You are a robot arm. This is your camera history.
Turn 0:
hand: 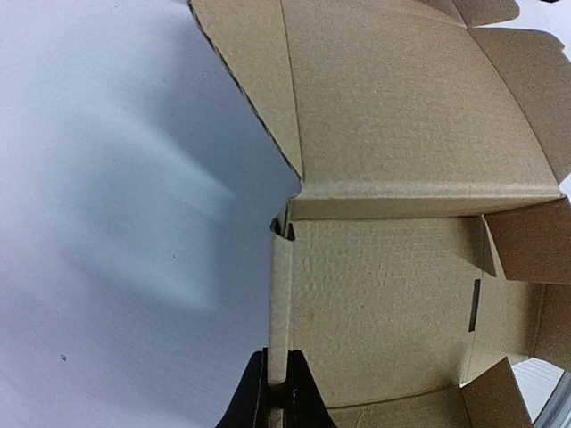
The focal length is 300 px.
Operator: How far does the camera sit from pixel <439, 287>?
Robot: 13.3 cm
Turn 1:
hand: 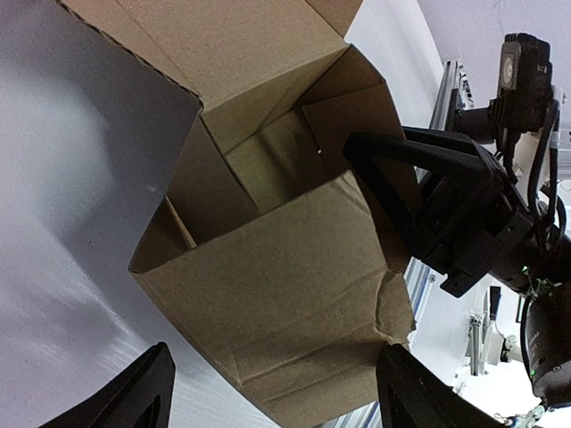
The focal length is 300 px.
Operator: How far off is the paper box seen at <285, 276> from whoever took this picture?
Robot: 8.2 cm
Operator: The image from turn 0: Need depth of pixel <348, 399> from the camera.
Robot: 13.2 cm
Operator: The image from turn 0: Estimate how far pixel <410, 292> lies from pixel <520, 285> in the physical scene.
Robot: 8.2 cm
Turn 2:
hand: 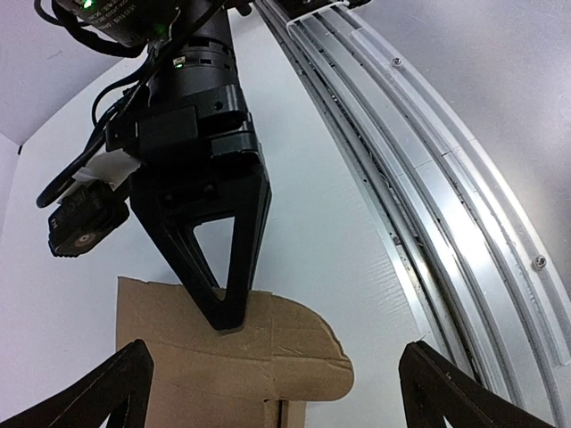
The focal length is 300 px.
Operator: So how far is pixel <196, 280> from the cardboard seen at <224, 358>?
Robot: 4.4 cm
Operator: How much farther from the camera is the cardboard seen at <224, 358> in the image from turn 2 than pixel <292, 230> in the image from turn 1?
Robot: 6.5 cm
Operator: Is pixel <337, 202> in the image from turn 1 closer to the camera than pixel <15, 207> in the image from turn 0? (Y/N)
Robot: Y
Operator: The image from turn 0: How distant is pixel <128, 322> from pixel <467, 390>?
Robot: 18.6 cm
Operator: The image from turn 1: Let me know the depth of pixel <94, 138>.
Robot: 10.4 cm
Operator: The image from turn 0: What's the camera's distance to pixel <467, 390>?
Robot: 12.6 cm
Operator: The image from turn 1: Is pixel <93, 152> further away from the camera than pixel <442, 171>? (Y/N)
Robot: N
